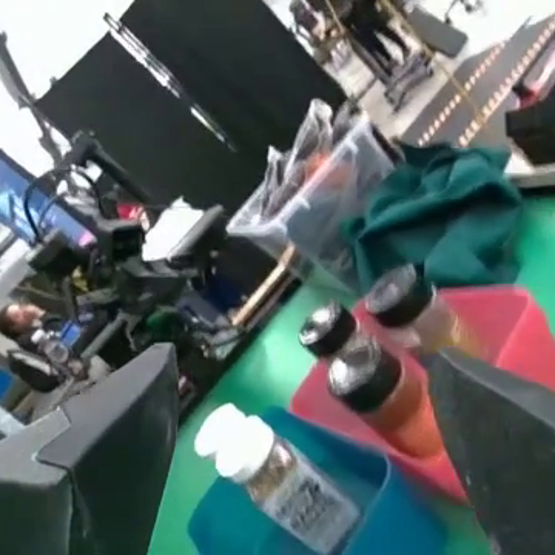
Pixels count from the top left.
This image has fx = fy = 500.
### Estimate the cap @ (401,293)'s real width, not how big it looks in the image.
4.2 cm

### Find the depth of the blue tray @ (398,529).
28.8 cm

### Give me the depth of the cap @ (401,293).
33.7 cm

### What is the direct line distance between the blue tray @ (398,529) and the cap @ (401,293)?
14.5 cm

### Camera-to-pink plastic tray @ (501,313) range?
32.9 cm

